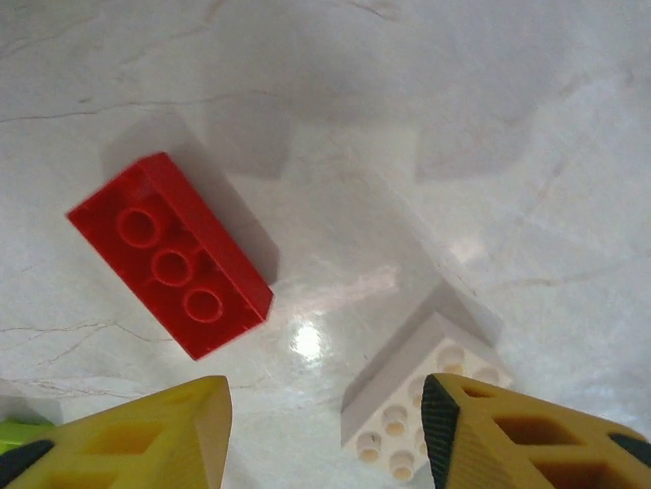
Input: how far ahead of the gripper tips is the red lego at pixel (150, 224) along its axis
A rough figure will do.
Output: Roughly 5 centimeters.
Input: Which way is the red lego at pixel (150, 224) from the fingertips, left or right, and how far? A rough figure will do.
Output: Maybe 6 centimeters left.
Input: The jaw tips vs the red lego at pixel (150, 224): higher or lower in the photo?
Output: In the photo, the jaw tips appear lower than the red lego at pixel (150, 224).
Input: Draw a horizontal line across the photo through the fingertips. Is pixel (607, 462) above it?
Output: No.
